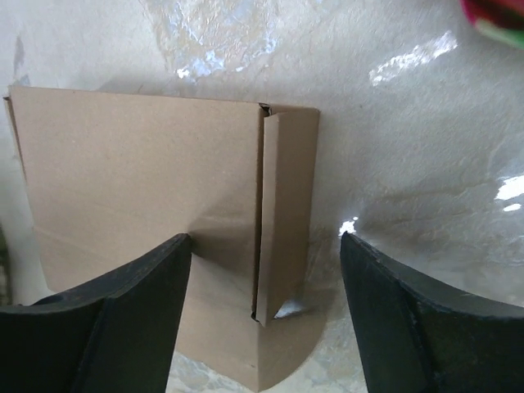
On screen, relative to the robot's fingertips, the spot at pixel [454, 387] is lower.
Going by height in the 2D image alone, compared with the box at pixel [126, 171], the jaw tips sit lower.
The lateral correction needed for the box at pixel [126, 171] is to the left.
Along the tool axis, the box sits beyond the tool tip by 3 cm.
